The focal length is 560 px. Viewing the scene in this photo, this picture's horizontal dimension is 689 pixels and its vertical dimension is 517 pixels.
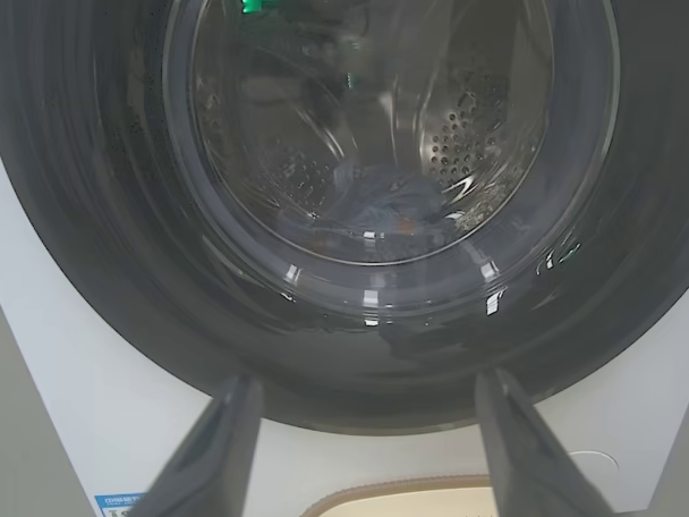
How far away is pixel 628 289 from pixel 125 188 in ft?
1.203

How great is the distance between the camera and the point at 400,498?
0.506 meters

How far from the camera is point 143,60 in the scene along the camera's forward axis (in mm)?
368

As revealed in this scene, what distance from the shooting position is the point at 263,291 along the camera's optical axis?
1.390ft

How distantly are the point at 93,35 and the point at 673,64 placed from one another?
355 mm

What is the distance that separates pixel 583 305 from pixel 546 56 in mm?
181

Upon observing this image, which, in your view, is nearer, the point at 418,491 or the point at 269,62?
the point at 269,62

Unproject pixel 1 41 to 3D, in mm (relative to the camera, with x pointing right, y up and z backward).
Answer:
(-186, 117, -324)

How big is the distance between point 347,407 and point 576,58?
1.000 ft

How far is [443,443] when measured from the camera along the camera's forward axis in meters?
0.517

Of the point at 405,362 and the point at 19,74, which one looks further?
the point at 405,362

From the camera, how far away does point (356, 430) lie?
1.482 feet

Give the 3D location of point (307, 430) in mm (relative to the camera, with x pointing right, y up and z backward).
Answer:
(-32, -160, -498)

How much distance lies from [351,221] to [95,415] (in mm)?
283

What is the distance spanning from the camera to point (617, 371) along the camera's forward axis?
490 mm

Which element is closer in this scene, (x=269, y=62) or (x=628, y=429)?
(x=269, y=62)

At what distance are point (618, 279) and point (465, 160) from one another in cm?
14.6

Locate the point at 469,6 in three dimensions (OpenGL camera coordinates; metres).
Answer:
(0.082, 0.160, -0.366)

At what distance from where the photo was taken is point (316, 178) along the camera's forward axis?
16.38 inches

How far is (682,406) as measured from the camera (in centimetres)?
51.4

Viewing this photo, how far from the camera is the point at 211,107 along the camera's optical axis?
1.295ft
